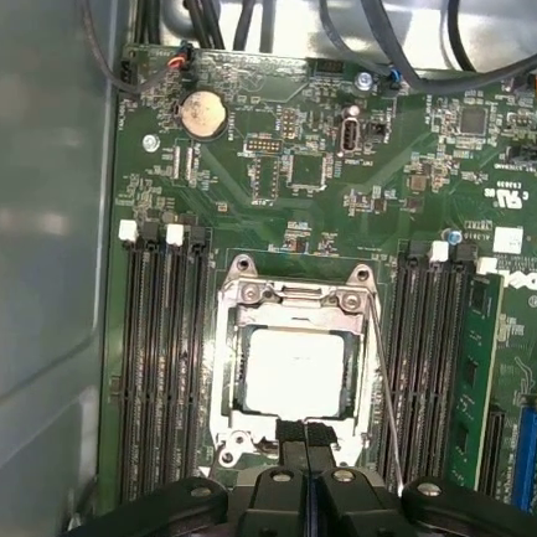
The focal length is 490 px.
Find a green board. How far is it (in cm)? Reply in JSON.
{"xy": [270, 186], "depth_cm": 22.8}
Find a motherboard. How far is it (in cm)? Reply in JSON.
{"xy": [345, 248], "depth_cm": 23.0}
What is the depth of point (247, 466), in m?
0.24
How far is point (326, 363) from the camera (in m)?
0.23
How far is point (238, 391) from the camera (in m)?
0.23
